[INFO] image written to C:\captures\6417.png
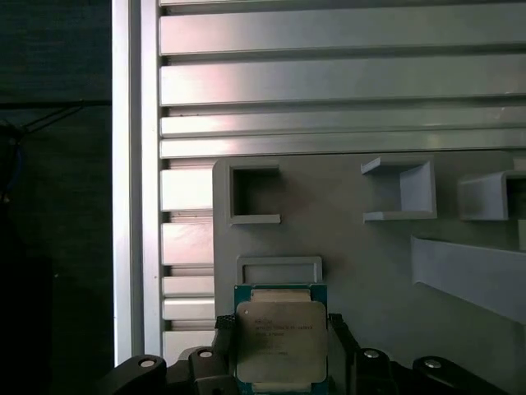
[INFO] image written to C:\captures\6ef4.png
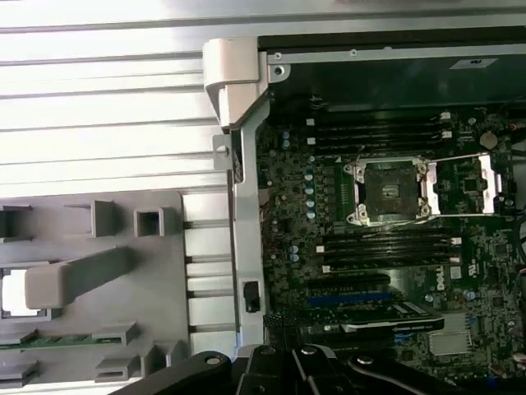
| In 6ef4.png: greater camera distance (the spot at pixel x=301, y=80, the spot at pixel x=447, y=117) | The spot at pixel x=447, y=117 |
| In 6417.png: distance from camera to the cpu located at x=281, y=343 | 0.152 meters |
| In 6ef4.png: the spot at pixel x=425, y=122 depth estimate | 0.361 meters |
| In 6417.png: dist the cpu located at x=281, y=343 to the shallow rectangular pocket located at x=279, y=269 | 0.073 meters |
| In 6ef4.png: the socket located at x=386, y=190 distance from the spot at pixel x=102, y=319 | 0.349 meters |
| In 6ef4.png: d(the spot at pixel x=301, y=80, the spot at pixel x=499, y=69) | 0.168 meters |
